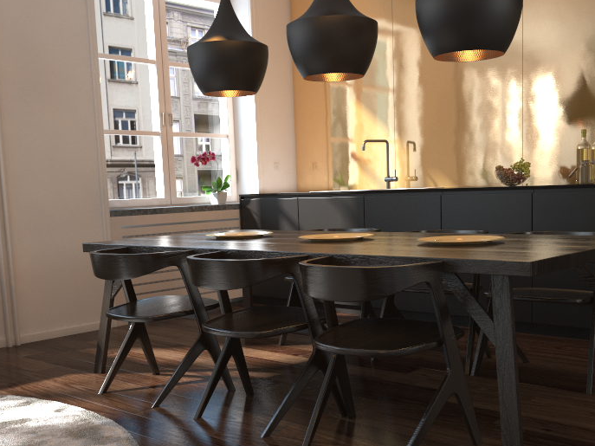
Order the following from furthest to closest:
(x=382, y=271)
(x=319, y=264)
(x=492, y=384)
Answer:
1. (x=492, y=384)
2. (x=319, y=264)
3. (x=382, y=271)

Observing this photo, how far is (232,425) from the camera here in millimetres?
2982

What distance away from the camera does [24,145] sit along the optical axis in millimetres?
4928

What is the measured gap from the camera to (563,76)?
505 cm

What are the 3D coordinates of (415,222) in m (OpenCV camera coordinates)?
(0.78, 0.00, 5.06)

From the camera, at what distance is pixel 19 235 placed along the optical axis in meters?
4.89

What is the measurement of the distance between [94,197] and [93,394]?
2.03 meters

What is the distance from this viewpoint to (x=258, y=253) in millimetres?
3109

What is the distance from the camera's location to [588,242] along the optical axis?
292 cm

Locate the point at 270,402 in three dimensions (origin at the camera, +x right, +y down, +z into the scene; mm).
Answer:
(-118, 782, 3293)

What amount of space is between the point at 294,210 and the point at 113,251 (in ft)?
7.64

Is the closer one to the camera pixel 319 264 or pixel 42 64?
pixel 319 264

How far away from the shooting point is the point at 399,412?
3.06m

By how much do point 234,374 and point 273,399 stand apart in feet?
1.77

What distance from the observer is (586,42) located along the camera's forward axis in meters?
4.93

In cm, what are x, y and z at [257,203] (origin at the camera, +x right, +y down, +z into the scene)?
(-31, -15, 607)

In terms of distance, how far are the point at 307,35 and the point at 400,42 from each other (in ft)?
8.91

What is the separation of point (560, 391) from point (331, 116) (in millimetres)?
3640

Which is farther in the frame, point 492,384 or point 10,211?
point 10,211

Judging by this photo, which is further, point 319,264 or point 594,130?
point 594,130

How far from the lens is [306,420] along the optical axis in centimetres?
301

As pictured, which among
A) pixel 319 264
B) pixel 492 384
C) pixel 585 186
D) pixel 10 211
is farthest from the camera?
pixel 10 211

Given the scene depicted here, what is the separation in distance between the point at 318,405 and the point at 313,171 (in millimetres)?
3990
